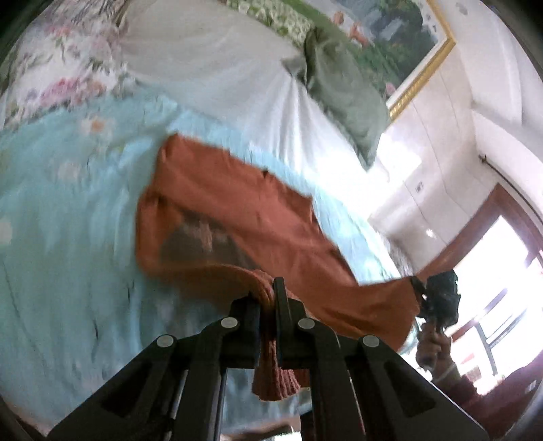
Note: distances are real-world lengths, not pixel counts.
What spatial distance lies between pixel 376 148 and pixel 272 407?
1012 millimetres

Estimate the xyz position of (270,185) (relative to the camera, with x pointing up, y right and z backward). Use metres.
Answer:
(0.121, 0.009, -0.585)

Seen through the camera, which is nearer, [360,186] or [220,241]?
[220,241]

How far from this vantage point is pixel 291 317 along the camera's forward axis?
8.4 cm

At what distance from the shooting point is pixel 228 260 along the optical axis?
29.3 centimetres

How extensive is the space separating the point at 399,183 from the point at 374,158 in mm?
609

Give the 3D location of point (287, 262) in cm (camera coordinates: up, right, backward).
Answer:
(-6.4, 3.7, -39.4)

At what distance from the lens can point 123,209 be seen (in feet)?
0.75

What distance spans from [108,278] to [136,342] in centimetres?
6.9

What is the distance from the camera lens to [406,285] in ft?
0.97

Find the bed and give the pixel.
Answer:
[67,221]

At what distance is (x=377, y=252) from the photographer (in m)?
0.81

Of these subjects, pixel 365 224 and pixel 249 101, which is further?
pixel 365 224

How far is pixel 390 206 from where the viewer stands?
57.42 inches

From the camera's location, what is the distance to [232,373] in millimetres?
178

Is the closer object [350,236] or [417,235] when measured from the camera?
[350,236]

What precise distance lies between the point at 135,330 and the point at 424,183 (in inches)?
75.38

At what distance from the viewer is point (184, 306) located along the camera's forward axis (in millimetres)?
198
